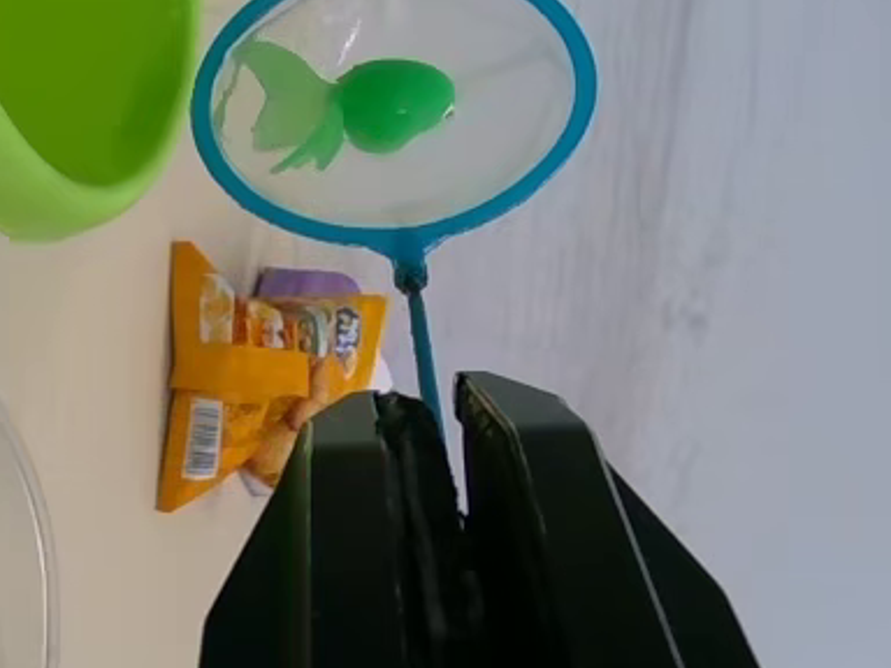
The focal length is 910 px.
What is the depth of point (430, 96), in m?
0.172
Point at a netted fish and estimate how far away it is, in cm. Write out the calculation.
Position in the image: (358, 107)
Edge pixels: (263, 105), (453, 105)
Size in the image = 453 - 263 = 190 px
True size ≈ 3.7 cm
Depth = focal length * true size / size in the image = 910 * 3.7 / 190 = 17.7 cm
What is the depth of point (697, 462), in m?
0.717
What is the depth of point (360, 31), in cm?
18.4
